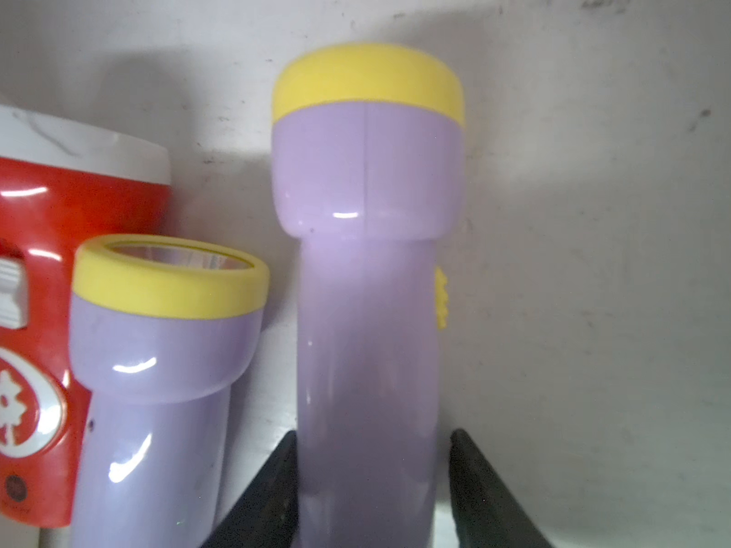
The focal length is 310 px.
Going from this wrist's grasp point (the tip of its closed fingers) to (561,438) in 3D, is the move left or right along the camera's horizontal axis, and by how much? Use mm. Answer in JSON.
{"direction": "right", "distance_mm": 54}

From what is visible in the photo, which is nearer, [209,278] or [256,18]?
[209,278]

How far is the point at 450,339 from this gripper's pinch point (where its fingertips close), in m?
0.038

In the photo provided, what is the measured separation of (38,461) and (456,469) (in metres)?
0.123

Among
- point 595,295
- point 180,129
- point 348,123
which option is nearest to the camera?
point 348,123

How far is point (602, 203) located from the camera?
0.085 meters

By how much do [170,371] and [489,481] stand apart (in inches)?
3.08

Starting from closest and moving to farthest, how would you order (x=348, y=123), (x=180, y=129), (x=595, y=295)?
(x=348, y=123)
(x=595, y=295)
(x=180, y=129)

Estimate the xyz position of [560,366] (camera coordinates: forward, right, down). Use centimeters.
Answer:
(8.9, 5.7, 2.5)

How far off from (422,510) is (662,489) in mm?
70

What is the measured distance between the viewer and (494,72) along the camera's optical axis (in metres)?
0.089

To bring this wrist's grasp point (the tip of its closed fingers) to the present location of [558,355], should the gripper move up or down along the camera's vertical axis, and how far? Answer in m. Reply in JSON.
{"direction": "up", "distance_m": 0.027}

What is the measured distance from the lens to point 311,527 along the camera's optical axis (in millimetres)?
76

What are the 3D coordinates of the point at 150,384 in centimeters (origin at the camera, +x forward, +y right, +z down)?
(7.3, -4.9, 2.4)

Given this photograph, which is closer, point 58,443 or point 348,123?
point 348,123

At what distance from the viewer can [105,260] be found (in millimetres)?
69

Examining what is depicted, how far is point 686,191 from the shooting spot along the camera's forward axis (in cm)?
8.0

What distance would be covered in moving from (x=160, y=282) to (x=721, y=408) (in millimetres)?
145

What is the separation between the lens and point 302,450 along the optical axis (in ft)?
0.259

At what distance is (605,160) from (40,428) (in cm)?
17.6

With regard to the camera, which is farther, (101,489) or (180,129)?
(180,129)

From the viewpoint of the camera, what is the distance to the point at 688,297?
0.265ft

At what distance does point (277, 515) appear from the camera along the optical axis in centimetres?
7.2

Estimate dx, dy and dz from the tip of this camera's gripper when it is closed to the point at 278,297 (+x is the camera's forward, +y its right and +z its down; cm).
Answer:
(1.2, -3.4, -4.2)

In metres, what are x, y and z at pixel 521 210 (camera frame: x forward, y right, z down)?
(0.089, 0.046, -0.017)

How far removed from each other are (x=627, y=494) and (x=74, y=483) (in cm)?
16.4

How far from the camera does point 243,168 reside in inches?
4.18
